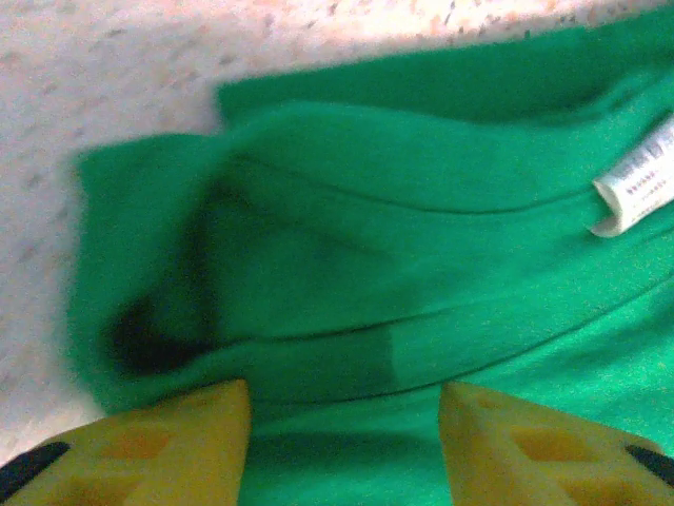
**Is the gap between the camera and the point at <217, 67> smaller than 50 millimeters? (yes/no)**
no

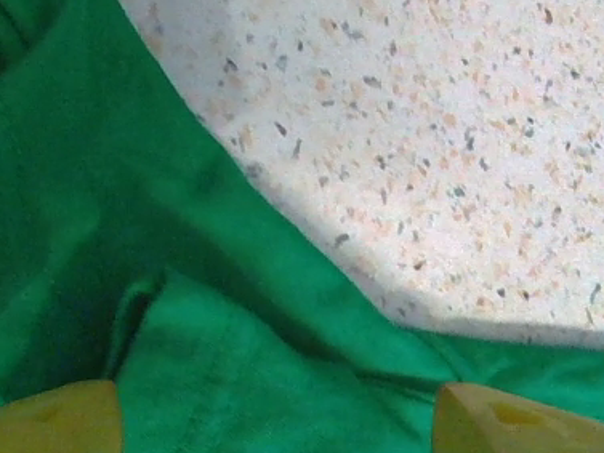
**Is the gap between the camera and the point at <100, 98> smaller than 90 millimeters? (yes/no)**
no

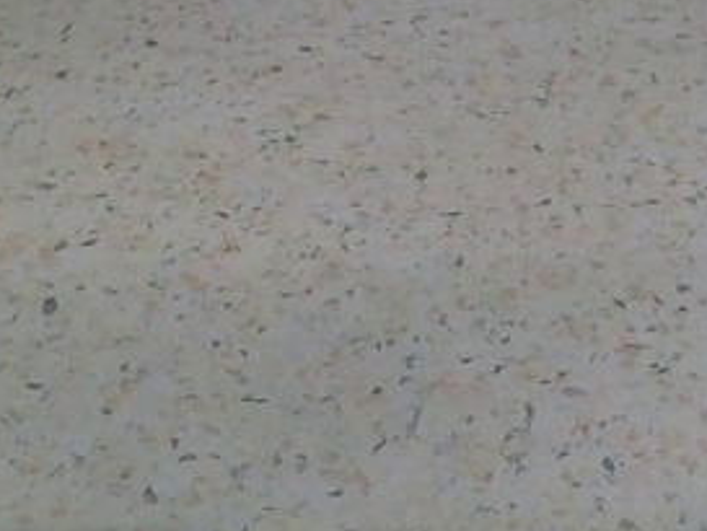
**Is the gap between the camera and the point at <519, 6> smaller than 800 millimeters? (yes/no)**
yes

